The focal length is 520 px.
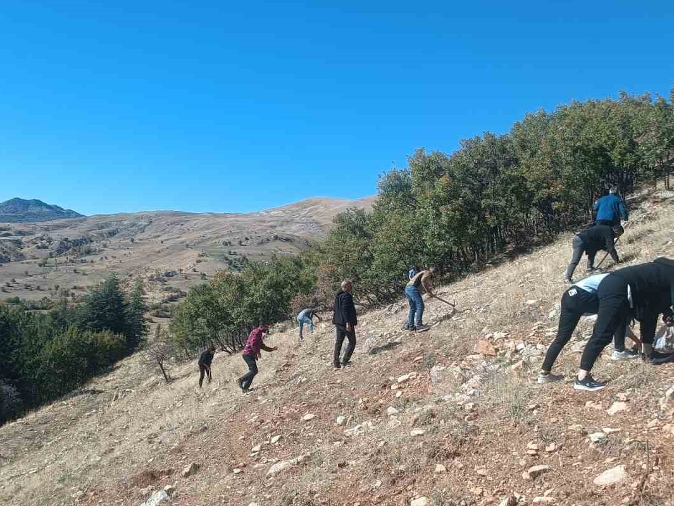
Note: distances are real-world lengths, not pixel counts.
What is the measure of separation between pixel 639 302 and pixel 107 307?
7272 cm

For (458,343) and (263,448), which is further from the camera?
(458,343)

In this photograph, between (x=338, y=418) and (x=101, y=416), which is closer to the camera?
(x=338, y=418)

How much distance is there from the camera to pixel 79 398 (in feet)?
112

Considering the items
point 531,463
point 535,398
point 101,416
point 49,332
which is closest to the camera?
point 531,463

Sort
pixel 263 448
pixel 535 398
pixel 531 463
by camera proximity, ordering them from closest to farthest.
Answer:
pixel 531 463
pixel 535 398
pixel 263 448

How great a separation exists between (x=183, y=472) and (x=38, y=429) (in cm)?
2212

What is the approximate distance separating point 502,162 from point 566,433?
93.2 ft

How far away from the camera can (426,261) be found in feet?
91.8

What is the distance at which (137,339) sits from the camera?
240 feet

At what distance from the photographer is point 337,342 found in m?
11.6

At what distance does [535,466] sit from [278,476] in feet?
11.3

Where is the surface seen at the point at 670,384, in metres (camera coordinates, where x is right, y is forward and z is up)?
(3.63, 5.88, -1.45)

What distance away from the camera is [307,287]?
37.3m

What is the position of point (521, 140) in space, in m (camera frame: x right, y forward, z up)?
(11.28, 33.14, 6.86)

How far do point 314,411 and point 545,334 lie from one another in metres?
4.25

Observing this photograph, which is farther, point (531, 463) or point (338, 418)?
point (338, 418)

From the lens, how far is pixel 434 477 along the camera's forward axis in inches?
220

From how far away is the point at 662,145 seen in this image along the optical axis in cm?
2702

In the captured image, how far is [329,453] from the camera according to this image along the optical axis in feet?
23.5

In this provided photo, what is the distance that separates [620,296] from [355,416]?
4415 mm

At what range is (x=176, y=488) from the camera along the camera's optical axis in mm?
7936

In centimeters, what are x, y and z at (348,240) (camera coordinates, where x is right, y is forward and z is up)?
(66, 3346, 76)
